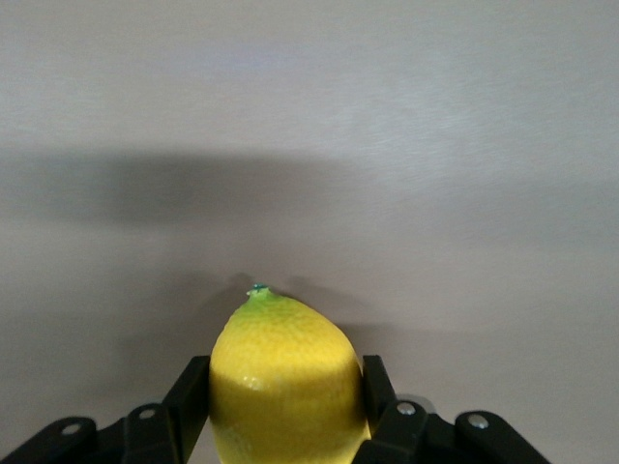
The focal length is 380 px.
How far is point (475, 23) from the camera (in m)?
0.15
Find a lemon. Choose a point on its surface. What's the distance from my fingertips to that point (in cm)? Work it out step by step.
Where the fingertips would meet: at (287, 369), depth ≈ 16.4 cm
Lemon: at (286, 401), depth ≈ 12.3 cm
Forward = object depth - fingertip depth = 12.3 - 16.4 = -4.1 cm
Right of the fingertips ≈ 0.2 cm
Down from the fingertips ≈ -0.4 cm
Total distance = sqrt(forward^2 + right^2 + down^2) = sqrt((-4.1)^2 + 0.2^2 + (-0.4)^2) = 4.1 cm
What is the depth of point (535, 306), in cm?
18.2
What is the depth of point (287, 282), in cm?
17.4
